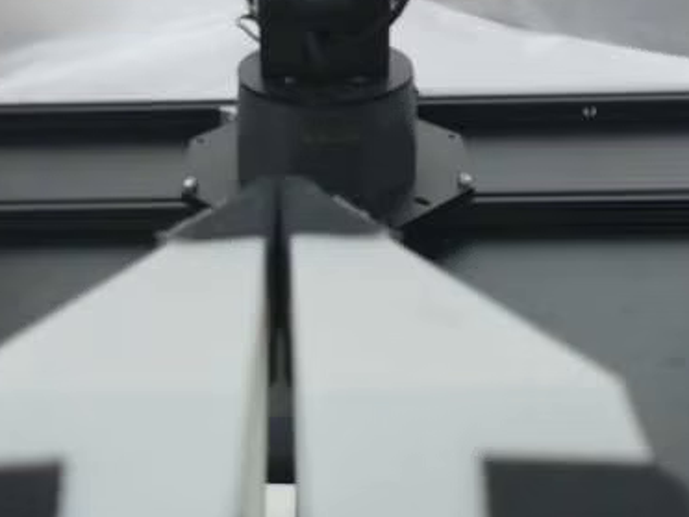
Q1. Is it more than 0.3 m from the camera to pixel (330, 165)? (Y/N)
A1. Y

